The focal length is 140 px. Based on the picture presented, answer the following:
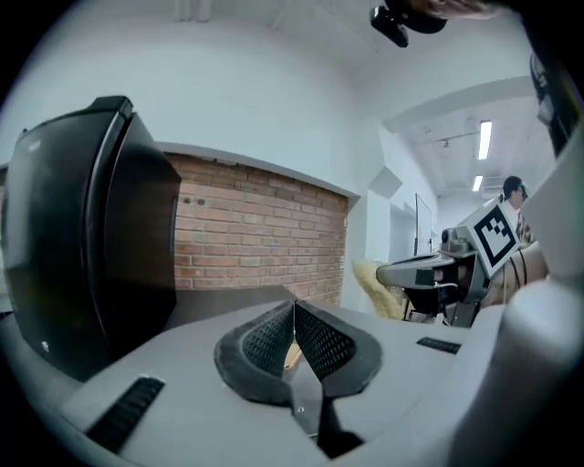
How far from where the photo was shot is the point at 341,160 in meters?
0.919

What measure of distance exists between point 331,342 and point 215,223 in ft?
2.405

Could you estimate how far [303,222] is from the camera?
91.8cm

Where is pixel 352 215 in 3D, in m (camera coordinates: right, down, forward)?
(0.508, -0.144, 1.094)

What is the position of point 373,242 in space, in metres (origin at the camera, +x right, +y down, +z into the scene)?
(0.656, 0.075, 1.012)

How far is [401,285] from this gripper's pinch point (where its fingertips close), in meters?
0.138

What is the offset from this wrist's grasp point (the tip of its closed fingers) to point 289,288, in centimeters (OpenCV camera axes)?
(-2.3, 31.6, 76.1)

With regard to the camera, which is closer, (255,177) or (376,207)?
(255,177)

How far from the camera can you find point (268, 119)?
2.057ft

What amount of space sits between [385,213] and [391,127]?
0.864 m

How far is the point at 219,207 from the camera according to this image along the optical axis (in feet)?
2.181

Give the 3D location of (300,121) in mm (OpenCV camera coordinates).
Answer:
(55, -702, 730)

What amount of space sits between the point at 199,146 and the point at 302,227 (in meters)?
0.734

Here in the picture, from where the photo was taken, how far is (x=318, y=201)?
0.985 meters

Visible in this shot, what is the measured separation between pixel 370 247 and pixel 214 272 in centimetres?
106.9

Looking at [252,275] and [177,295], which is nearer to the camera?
[177,295]

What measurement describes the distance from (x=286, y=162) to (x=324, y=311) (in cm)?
74.4

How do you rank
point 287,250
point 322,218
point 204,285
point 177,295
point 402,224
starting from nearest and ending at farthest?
point 177,295 < point 204,285 < point 287,250 < point 322,218 < point 402,224

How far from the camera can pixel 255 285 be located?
0.762 metres

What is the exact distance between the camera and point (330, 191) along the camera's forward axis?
3.426 feet

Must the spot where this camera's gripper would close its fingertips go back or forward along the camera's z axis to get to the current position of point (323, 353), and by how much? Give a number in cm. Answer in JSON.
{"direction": "back", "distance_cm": 4.4}

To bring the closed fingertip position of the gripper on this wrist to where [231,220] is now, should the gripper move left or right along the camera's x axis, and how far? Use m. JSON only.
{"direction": "left", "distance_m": 0.331}

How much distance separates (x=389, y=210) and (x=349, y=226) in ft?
1.591

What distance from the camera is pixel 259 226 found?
0.773m

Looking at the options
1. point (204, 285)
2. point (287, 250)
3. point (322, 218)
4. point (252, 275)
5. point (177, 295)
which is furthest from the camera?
point (322, 218)

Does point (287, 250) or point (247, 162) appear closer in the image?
point (247, 162)

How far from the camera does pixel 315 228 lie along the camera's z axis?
0.969 m
